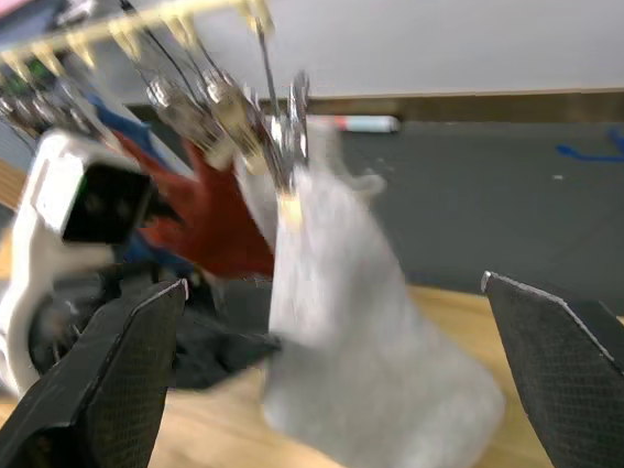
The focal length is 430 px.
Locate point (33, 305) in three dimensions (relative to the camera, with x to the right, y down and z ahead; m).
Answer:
(-0.122, 0.031, 0.182)

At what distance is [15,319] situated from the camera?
178 mm

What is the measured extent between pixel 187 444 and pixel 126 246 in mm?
244

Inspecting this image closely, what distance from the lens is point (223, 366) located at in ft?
0.486

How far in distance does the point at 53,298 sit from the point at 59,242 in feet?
0.087

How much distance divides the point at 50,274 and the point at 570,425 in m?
0.198

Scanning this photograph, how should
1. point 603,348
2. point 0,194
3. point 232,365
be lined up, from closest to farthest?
point 603,348 → point 232,365 → point 0,194

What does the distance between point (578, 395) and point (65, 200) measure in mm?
187

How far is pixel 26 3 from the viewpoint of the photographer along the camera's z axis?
1.111 metres

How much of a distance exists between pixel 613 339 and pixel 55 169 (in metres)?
0.200

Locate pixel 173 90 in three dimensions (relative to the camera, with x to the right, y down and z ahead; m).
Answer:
(-0.055, -0.057, 0.169)

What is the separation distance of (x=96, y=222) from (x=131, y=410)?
0.136 m

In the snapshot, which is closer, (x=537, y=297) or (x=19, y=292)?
(x=537, y=297)

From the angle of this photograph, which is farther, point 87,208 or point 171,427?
point 171,427

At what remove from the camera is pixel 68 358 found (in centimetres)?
6.6

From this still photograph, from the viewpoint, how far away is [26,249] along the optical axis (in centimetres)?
18.5

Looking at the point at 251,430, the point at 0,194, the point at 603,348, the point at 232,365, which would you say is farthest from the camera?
the point at 0,194

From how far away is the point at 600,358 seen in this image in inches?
2.62

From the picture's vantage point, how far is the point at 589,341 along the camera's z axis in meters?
0.070

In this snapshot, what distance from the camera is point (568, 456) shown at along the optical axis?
0.073 m

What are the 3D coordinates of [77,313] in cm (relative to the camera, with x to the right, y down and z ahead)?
(-9.6, 3.2, 17.1)

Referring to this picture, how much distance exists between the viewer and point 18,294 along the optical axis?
180 mm

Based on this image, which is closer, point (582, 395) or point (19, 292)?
point (582, 395)
